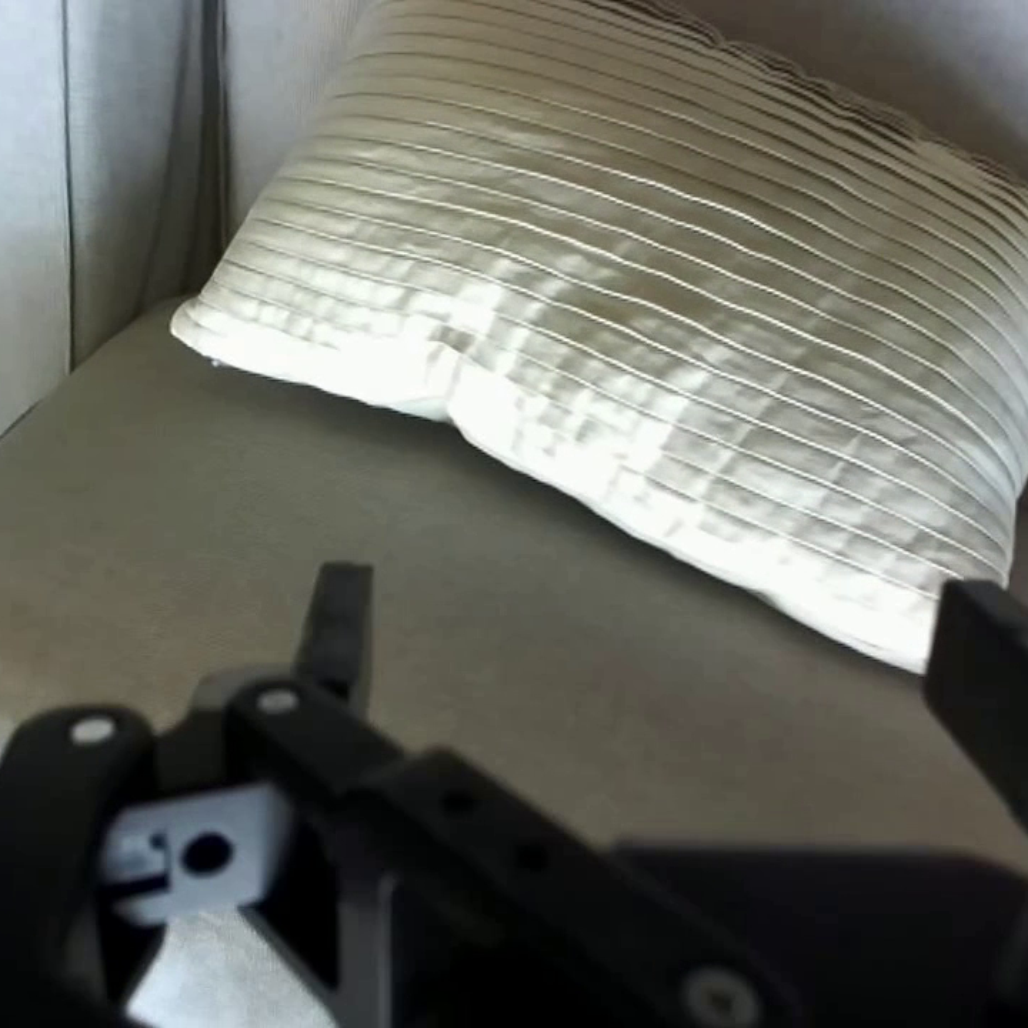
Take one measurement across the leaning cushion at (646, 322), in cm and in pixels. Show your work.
Real span ~ 23.2 cm
Edges: (569, 495), (767, 54)
Span in pixels = sqrt((767 - 569)**2 + (495 - 54)**2) = 483 px
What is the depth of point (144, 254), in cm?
68.2
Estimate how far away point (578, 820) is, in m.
0.414
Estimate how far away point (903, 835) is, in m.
0.415
